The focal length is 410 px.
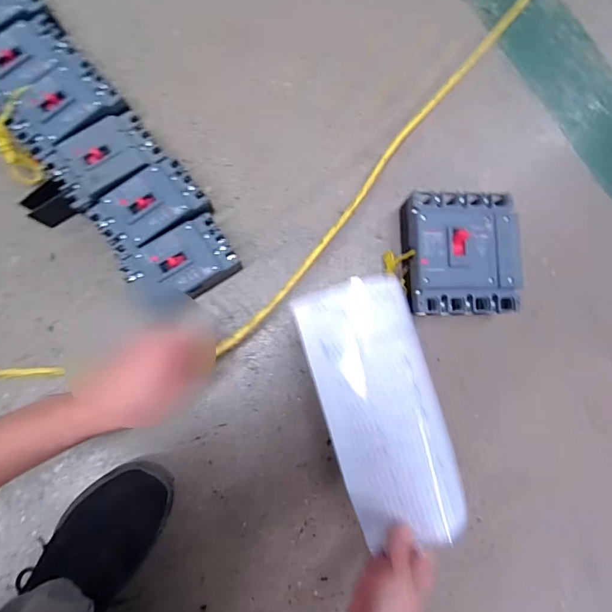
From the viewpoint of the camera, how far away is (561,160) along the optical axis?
63.1 cm

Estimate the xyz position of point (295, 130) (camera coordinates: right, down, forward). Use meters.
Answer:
(-0.014, -0.261, 0.607)

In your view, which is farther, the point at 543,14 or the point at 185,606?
the point at 543,14

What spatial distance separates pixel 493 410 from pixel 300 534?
0.32 meters

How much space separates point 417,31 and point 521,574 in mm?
804

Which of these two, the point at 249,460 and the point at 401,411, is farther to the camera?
the point at 249,460

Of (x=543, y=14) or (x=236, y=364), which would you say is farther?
(x=543, y=14)

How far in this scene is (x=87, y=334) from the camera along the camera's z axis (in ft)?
1.88

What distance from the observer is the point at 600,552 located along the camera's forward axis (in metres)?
0.58

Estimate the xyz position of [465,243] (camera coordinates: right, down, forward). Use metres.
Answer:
(0.210, -0.083, 0.529)

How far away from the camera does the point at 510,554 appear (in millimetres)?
572

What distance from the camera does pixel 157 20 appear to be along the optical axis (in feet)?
1.97

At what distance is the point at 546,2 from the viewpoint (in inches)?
25.52

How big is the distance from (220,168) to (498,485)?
601mm

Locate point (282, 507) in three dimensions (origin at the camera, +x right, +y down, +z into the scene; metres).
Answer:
(-0.028, 0.264, 0.557)

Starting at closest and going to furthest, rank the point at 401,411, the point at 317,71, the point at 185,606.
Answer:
the point at 401,411 → the point at 185,606 → the point at 317,71

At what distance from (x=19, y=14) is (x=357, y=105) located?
44.7cm

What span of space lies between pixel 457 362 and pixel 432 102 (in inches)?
15.43

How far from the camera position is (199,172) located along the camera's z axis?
1.936ft

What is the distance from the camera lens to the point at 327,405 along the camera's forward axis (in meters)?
0.48

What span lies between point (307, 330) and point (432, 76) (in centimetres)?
44.1

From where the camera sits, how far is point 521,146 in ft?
2.07

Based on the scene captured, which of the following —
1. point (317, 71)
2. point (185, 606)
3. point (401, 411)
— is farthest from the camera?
point (317, 71)
